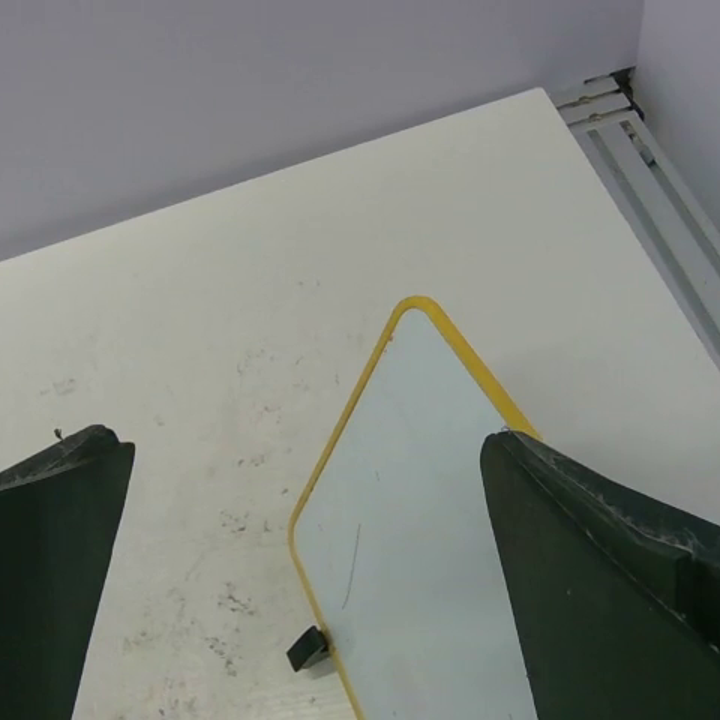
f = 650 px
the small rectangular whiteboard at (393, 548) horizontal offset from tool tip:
1.6 inches right
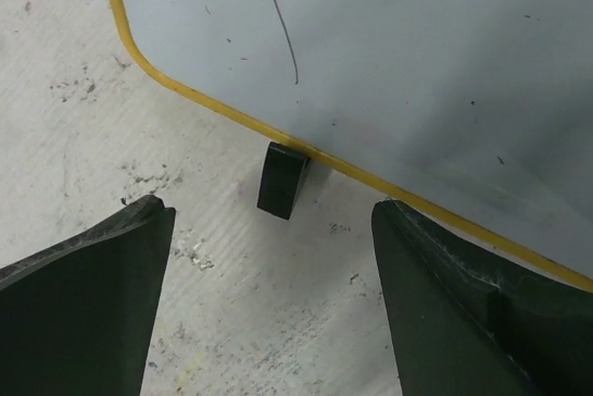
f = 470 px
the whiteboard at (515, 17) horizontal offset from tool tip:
2.2 inches right
